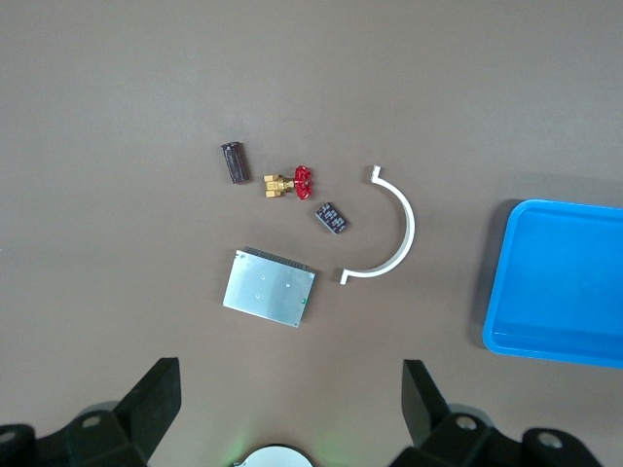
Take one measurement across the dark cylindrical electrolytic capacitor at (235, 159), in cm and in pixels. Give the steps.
Physical size: about 6.5 cm
Endpoints: (230, 142), (243, 183)
Size in the image = sqrt((243 - 230)^2 + (183 - 142)^2) = 43 px
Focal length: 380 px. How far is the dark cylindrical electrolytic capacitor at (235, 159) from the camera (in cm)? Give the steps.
Depth = focal length * physical size / size in the image = 380 * 6.5 / 43 = 57.4 cm
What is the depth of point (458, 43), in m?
0.562
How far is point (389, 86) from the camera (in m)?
0.577
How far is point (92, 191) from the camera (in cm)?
62.3
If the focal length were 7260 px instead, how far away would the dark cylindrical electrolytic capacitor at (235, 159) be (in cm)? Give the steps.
Depth = focal length * physical size / size in the image = 7260 * 6.5 / 43 = 1097.4 cm
